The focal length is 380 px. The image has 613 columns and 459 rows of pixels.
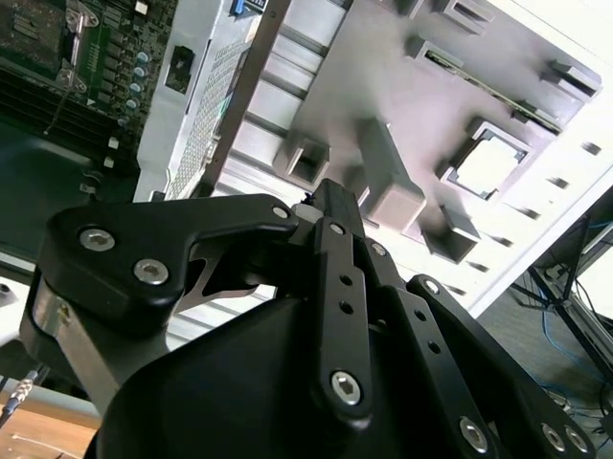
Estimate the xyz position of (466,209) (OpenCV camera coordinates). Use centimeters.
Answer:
(16.4, -1.8, 38.5)

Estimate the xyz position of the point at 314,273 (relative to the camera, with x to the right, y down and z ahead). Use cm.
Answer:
(0.2, 1.1, 9.7)

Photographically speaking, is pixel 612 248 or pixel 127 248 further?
pixel 612 248

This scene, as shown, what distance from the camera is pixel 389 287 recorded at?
0.103 meters

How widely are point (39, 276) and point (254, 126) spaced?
29.5cm

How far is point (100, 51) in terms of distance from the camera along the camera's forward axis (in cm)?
30.3

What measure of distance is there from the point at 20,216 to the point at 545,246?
48.5cm

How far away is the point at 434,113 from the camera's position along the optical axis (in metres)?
0.335

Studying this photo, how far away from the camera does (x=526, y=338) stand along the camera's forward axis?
1.627m

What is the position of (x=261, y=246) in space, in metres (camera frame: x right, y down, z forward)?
(-0.012, 0.005, 0.108)

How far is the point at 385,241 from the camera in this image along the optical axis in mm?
415

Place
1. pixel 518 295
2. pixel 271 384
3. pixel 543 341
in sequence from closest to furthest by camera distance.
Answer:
pixel 271 384 → pixel 518 295 → pixel 543 341

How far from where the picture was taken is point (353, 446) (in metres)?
0.061

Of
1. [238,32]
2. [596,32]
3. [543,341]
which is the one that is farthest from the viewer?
[543,341]

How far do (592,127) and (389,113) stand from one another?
0.613 ft

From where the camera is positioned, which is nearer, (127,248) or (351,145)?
(127,248)

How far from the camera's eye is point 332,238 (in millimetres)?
111

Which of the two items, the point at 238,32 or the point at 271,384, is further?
the point at 238,32

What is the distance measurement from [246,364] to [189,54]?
0.145 meters

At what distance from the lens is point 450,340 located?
10.4 centimetres

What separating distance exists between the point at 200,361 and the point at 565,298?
50.39 inches

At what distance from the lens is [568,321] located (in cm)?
104.1

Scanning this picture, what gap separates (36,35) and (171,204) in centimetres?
30.9
